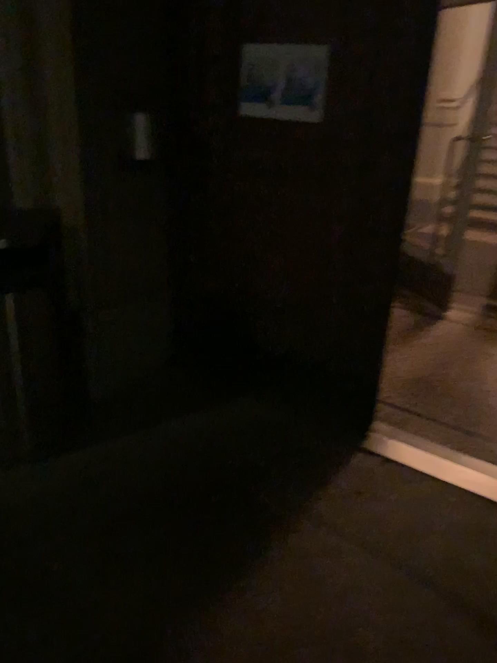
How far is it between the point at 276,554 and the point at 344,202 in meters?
1.44

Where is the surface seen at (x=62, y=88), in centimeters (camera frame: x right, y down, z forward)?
(-78, -99, 232)

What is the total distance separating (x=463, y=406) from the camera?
305 cm

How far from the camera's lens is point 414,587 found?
189cm

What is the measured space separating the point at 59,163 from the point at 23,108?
260 millimetres

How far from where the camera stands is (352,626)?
68.7 inches

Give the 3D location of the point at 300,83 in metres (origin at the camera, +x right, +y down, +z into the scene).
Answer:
(0.22, -1.02, 2.33)

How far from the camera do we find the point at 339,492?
232 cm

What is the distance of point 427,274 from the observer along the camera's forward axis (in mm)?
4121

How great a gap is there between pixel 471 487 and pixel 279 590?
100cm

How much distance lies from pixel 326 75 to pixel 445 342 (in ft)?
7.19

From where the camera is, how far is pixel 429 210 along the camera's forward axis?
13.1 ft

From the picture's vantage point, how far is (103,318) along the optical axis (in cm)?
285

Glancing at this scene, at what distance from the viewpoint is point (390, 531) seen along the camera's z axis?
2.12 meters

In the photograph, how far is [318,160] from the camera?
7.84 ft

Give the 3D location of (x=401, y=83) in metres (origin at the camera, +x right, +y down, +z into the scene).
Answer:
(0.58, -0.91, 2.08)
